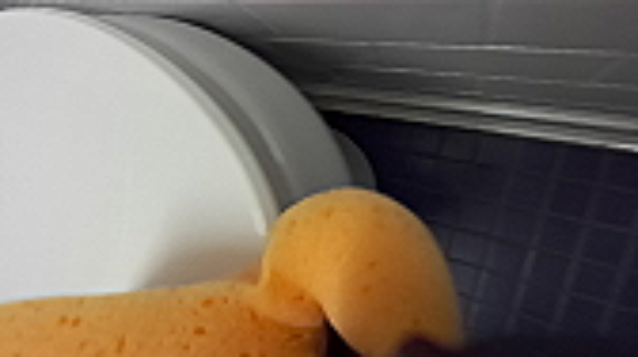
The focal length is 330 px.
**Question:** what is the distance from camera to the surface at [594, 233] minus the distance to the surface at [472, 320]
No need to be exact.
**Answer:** -7 centimeters

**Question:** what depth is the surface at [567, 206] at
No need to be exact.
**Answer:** 46 centimeters

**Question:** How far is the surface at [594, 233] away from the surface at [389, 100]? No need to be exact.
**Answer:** 34 centimeters

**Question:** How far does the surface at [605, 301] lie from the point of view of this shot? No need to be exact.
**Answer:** 45 centimeters

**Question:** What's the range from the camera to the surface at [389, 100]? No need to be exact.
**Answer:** 49 centimeters

